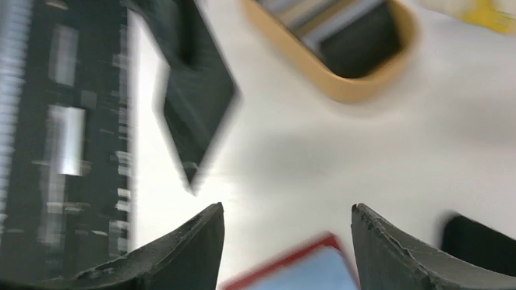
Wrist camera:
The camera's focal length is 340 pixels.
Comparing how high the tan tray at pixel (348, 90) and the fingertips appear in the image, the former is higher.
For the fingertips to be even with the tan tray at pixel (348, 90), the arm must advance 16 cm.
